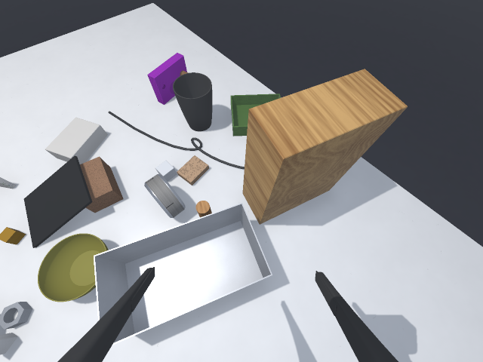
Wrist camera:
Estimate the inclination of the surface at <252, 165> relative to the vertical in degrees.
0
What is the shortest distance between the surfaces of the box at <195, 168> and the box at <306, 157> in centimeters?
9.8
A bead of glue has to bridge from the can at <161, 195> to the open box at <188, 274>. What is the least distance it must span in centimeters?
3.9
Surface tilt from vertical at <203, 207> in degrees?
89
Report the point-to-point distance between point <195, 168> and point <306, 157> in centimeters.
28.7
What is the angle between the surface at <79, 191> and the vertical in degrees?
68
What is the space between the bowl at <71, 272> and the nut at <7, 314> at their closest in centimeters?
4.8
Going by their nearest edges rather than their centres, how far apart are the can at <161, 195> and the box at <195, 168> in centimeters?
3.6
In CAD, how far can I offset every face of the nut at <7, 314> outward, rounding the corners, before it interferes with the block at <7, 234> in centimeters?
11.0
